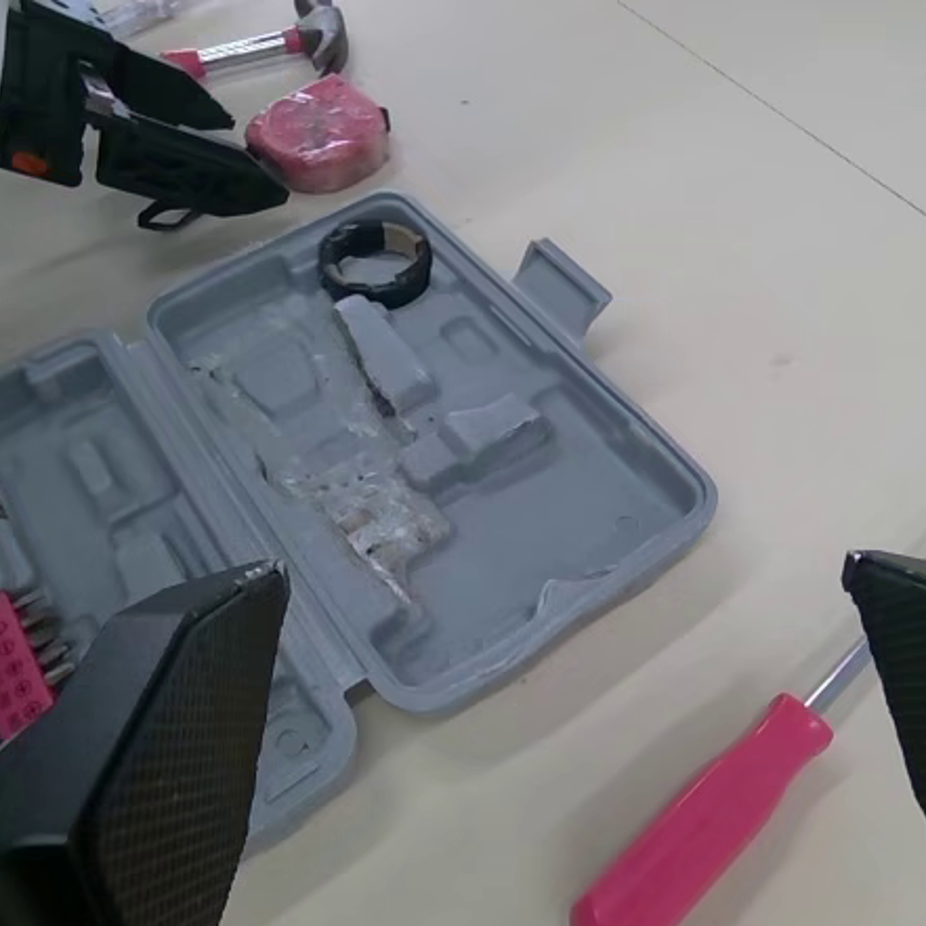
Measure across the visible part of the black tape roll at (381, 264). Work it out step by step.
Actual size ≈ 4.3 cm
Opposite edges: (320, 264), (431, 264)
Apparent size = 431 - 320 = 111 px
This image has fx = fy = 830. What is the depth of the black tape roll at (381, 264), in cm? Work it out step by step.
Depth = focal length × actual size / apparent size = 830 × 4.3 / 111 = 32.2 cm
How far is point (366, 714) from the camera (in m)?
0.24
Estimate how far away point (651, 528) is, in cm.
25.8
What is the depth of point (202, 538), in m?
0.26
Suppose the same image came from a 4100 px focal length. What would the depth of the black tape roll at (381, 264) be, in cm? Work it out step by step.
Depth = focal length × actual size / apparent size = 4100 × 4.3 / 111 = 158.8 cm
